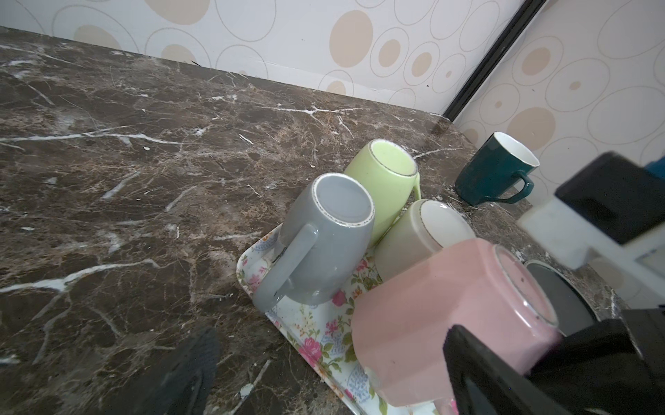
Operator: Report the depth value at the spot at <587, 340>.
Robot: 12.1cm
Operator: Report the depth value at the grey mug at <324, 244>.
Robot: 16.8cm
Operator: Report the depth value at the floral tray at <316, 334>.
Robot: 21.2cm
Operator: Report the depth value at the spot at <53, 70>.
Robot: 29.6cm
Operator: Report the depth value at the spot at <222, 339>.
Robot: 18.8cm
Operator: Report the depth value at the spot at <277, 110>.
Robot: 41.8cm
